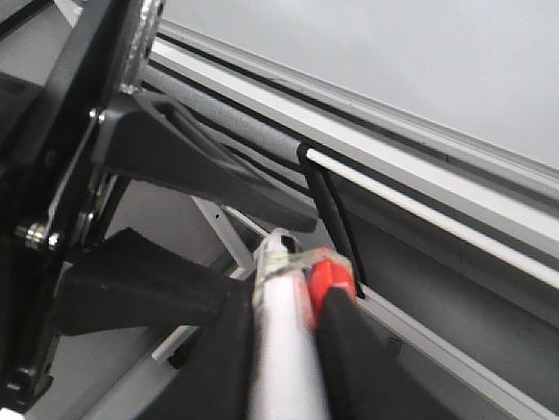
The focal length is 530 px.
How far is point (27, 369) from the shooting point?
202 millimetres

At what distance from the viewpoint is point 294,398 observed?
0.079 meters

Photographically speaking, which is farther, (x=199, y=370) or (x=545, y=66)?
(x=545, y=66)

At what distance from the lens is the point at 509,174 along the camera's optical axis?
291mm

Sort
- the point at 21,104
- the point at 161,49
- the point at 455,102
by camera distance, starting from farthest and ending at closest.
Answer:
the point at 161,49
the point at 455,102
the point at 21,104

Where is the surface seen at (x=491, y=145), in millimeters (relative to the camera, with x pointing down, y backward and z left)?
(-35, -290, -116)

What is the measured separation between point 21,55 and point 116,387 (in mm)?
758

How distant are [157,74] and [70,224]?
1.657 ft

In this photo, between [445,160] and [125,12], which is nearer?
[125,12]

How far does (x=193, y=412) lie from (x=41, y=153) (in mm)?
115

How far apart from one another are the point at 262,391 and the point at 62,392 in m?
1.149

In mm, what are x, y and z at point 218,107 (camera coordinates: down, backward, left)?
(-111, -574, 66)

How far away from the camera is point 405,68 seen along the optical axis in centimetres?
29.7

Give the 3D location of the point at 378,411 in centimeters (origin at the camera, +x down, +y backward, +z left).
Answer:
(2.6, -7.1, -1.3)

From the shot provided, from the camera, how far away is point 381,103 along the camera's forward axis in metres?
0.338

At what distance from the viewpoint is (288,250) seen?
14.2 centimetres

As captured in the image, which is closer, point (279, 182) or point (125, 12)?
point (125, 12)

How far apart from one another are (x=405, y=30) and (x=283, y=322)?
0.219m

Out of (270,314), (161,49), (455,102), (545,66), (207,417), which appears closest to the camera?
(207,417)

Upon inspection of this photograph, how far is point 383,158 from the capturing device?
38.0 cm

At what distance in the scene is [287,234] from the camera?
153 millimetres

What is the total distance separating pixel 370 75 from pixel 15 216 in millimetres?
227

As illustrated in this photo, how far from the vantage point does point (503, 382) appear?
22.27 inches
